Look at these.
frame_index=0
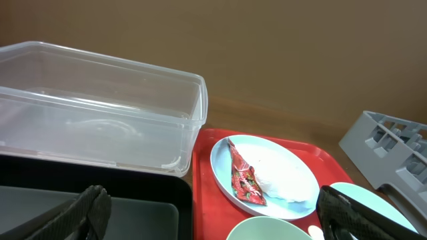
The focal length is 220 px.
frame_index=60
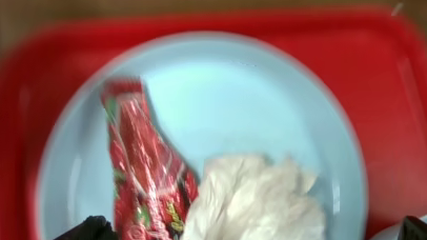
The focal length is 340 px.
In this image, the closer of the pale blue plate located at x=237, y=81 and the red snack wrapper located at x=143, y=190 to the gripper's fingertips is the red snack wrapper.
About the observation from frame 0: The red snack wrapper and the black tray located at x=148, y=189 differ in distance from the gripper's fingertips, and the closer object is the black tray.
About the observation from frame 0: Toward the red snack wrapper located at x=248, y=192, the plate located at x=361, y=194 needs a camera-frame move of 17.4 centimeters left, 0.6 centimeters up and 0.6 centimeters back.
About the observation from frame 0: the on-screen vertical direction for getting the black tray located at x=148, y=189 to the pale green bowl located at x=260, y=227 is down
